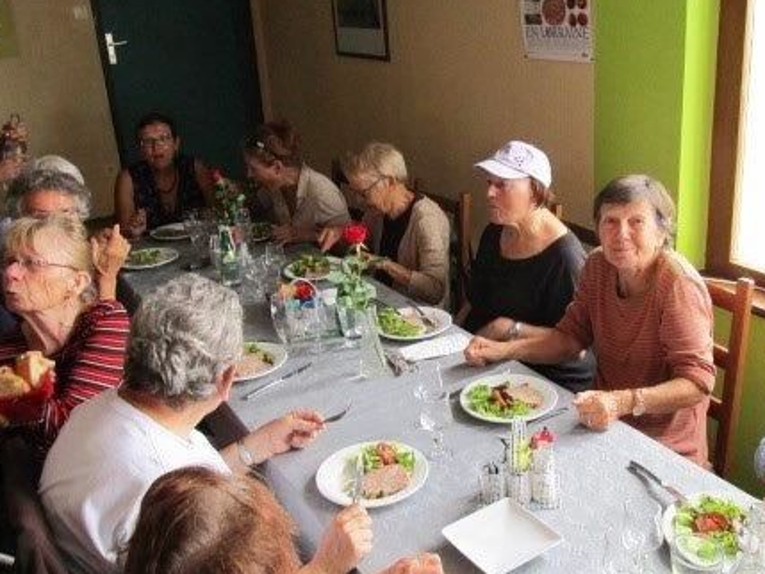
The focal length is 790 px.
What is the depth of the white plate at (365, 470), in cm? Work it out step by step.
Opposite edges: (316, 487), (429, 462)
Real size across the view ≈ 22.9 cm
Size in the image = √((429 - 316)² + (487 - 462)²) = 116 px
Distance = focal length × real size / size in the image = 790 × 22.9 / 116 = 156.0 cm
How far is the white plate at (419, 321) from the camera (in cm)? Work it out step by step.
Opposite edges: (378, 323), (452, 324)
Real size across the view ≈ 21.9 cm
Size in the image = √((452 - 378)² + (324 - 323)²) = 74 px
Distance = focal length × real size / size in the image = 790 × 21.9 / 74 = 233.8 cm
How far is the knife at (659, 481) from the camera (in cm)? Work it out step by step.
Opposite edges: (628, 463), (686, 502)
Real size across the view ≈ 13.1 cm
Size in the image = √((686 - 628)² + (502 - 463)²) = 70 px
Distance = focal length × real size / size in the image = 790 × 13.1 / 70 = 147.8 cm
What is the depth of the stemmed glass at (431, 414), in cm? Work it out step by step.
Opposite edges: (429, 370), (439, 460)
Real size across the view ≈ 20.5 cm
Size in the image = √((439 - 429)² + (460 - 370)²) = 91 px
Distance = focal length × real size / size in the image = 790 × 20.5 / 91 = 178.0 cm
